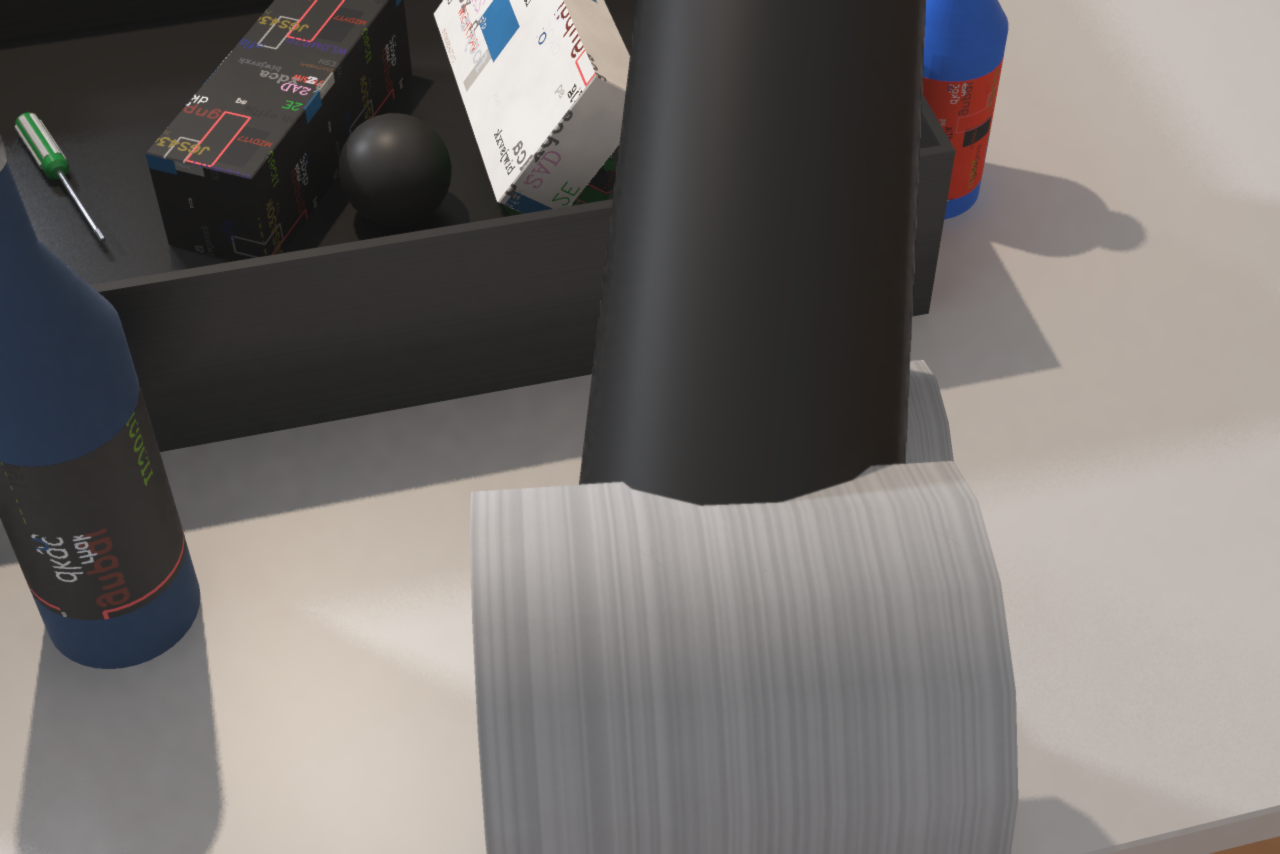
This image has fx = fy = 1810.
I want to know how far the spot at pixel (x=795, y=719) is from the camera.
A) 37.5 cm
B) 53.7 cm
A)
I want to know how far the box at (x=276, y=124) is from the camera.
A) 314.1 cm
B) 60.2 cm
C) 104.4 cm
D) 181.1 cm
C)
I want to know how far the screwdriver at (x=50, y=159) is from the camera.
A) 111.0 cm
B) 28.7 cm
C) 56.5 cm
A)
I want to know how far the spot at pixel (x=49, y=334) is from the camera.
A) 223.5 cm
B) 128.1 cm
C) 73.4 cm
C)
